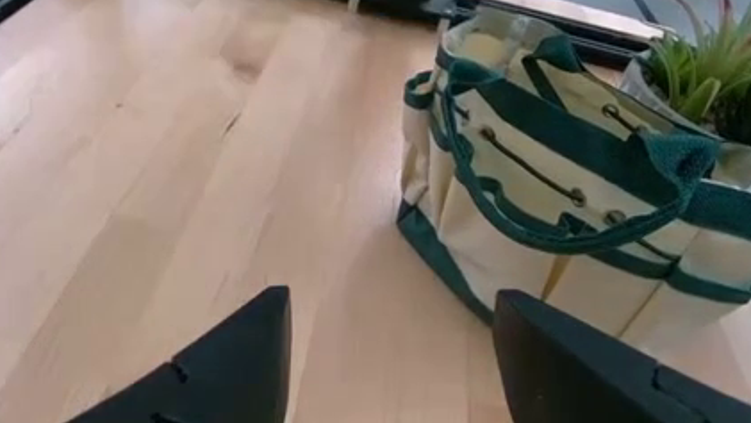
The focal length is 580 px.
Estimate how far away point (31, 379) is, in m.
0.281
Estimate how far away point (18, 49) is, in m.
0.481
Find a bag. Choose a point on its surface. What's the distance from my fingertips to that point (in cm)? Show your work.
Where the fingertips would meet: pixel (401, 318), depth ≈ 10.9 cm
Bag: pixel (580, 204), depth ≈ 27.4 cm
Ahead = object depth − fingertip depth = 27.4 − 10.9 = 16.5 cm
Right of the fingertips ≈ 10.1 cm
Down from the fingertips ≈ -2.6 cm
Total distance = √(ahead² + right² + down²) = √(16.5² + 10.1² + (-2.6)²) = 19.5 cm
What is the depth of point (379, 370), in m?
0.325
